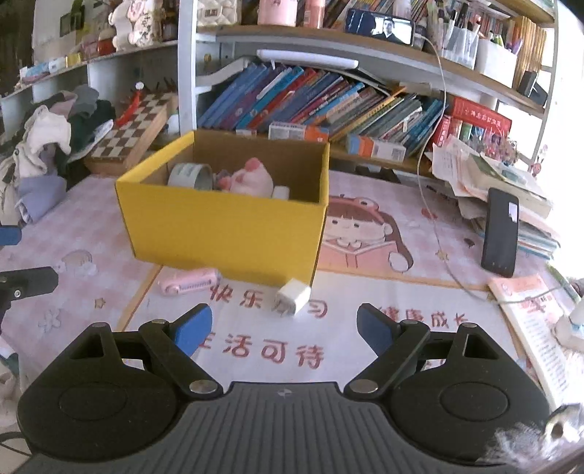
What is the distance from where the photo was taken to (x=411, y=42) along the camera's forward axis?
419 mm

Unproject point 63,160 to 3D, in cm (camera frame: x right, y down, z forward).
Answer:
(-51.5, -19.5, 46.0)

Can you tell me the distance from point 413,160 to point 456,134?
17.4 cm

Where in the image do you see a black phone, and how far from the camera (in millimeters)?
(500,233), 374 millimeters

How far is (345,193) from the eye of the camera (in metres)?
0.53

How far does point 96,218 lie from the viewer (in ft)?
1.31

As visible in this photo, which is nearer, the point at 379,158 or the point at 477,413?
the point at 477,413

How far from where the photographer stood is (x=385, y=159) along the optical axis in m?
0.61

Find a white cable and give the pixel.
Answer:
[435, 233]

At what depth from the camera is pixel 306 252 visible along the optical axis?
280 millimetres

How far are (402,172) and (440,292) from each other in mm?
406

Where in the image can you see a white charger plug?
(294, 294)

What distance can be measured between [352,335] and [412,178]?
509 millimetres

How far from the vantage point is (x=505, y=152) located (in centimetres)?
52.5

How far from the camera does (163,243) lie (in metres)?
0.30

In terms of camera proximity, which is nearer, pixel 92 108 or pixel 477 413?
pixel 477 413

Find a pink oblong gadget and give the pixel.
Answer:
[190,284]

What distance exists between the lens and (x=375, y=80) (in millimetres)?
568

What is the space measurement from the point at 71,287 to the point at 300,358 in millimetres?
304

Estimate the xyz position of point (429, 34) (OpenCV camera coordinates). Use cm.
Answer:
(32.9, -47.2, 41.2)

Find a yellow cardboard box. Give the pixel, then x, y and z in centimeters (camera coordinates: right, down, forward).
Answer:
(223, 233), at (-6.3, -1.0, 27.9)

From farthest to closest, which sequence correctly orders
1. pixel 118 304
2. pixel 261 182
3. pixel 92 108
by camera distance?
1. pixel 92 108
2. pixel 261 182
3. pixel 118 304

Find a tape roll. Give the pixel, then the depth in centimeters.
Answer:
(192, 175), 36.8 centimeters
